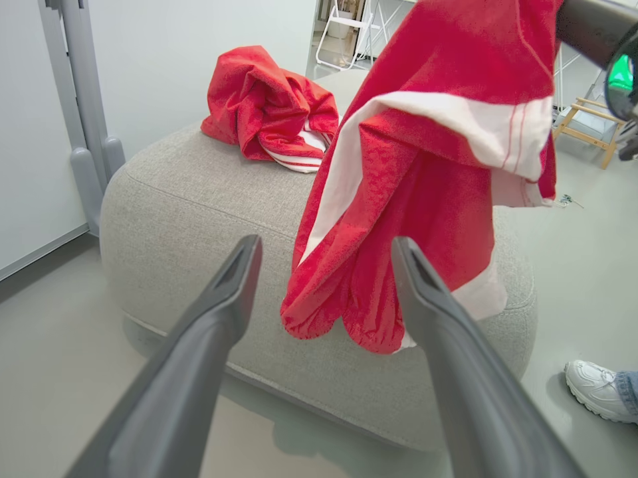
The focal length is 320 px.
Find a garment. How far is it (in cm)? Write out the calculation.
Position in the image: (274, 111)
Opposite edges: (243, 155), (292, 72)
Apparent size = √((292 − 243)² + (155 − 72)²) = 96 px
Real size ≈ 11.4 cm
Depth = focal length × real size / apparent size = 320 × 11.4 / 96 = 38.0 cm
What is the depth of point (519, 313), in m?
0.318
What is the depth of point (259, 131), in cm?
37.6
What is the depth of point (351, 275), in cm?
24.1
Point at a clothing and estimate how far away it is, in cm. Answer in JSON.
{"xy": [439, 153], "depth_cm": 17.0}
